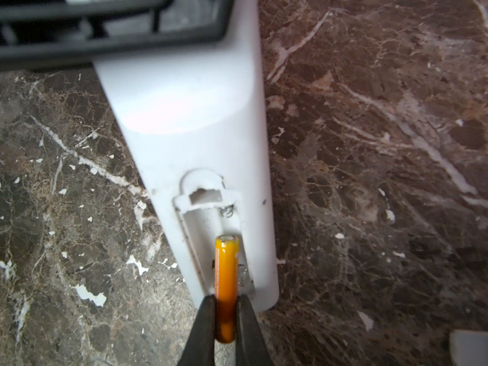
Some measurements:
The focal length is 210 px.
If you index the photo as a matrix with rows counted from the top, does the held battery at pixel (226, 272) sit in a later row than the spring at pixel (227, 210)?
Yes
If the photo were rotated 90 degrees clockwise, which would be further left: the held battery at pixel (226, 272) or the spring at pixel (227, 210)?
The held battery
